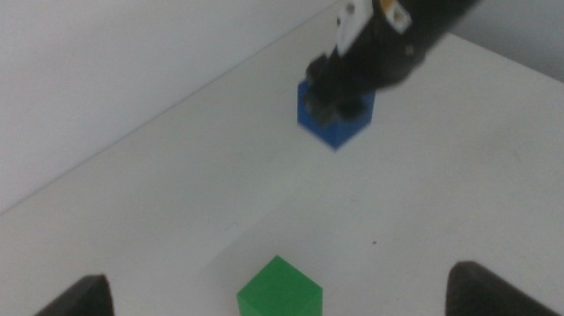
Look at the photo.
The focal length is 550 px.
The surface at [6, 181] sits 617 millimetres from the camera.
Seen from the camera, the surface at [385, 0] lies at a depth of 358 millimetres.
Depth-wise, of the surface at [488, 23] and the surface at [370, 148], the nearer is the surface at [370, 148].
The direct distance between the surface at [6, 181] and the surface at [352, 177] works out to 398 millimetres.
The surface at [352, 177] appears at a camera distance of 657 millimetres.
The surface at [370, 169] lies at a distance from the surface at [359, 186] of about 30 millimetres.
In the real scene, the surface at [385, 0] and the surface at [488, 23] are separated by 662 millimetres, point to point.
